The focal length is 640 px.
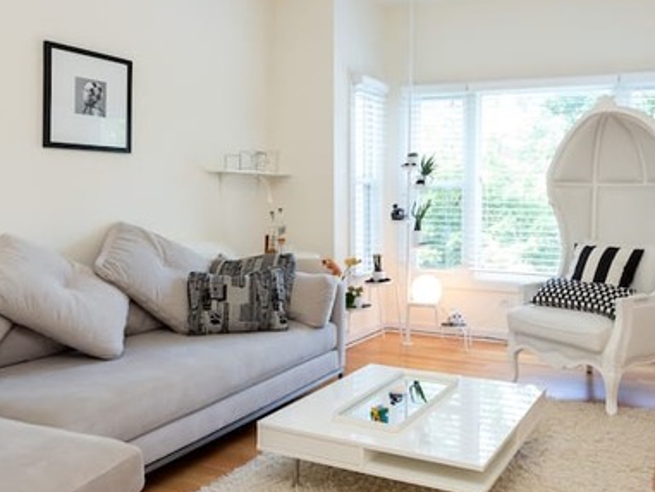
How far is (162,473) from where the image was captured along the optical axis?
2.81 m

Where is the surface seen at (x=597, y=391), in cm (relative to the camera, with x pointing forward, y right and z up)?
(361, 162, -87)

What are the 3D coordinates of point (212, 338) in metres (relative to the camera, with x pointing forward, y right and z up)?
(3.23, -0.54, -0.45)

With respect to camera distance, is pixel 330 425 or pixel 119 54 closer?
pixel 330 425

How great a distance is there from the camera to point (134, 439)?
2453 mm

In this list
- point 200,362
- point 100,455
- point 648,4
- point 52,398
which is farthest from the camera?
point 648,4

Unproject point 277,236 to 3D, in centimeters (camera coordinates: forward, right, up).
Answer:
(479, -34, 7)

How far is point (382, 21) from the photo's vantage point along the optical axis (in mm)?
5363

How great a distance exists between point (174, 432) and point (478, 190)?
3.32m

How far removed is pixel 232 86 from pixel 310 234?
3.82 ft

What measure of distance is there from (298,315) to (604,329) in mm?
1677

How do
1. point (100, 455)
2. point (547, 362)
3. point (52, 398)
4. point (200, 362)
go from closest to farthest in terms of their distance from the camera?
point (100, 455) → point (52, 398) → point (200, 362) → point (547, 362)

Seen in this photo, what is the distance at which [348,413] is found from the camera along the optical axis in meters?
2.58

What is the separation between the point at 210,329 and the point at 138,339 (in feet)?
1.10

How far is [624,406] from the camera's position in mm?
3312

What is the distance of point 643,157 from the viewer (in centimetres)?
381

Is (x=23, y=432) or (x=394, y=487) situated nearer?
(x=23, y=432)

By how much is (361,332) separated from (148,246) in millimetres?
2139

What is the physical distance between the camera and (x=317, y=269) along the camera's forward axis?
13.3ft

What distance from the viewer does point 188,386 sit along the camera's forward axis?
2.67 meters

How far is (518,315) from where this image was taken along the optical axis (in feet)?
11.8

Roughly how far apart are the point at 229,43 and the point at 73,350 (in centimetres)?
242

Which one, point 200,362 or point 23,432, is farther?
point 200,362
